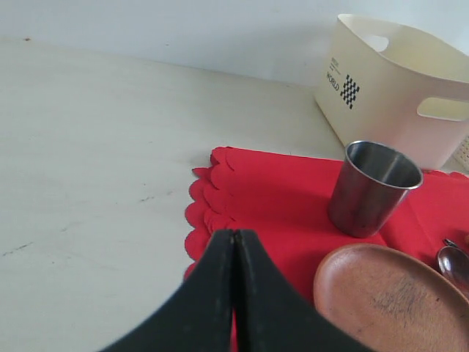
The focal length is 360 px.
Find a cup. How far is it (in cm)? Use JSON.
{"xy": [374, 187], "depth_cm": 32.9}
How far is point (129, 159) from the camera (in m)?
0.401
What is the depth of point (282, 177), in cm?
42.6
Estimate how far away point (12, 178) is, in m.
0.344
